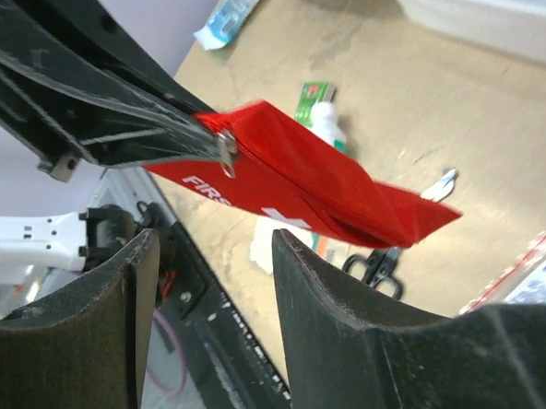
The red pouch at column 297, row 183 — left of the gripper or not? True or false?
false
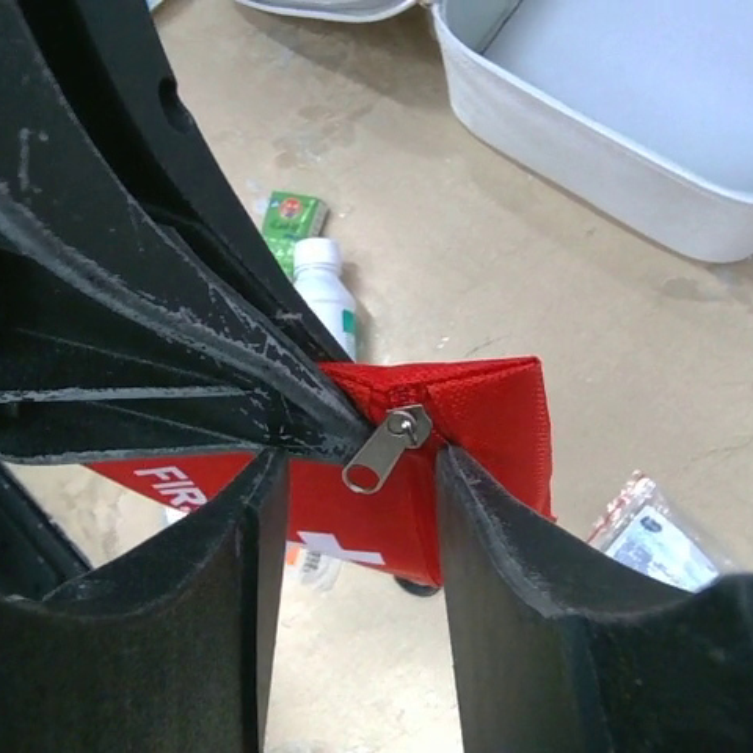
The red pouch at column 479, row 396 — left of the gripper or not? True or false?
false
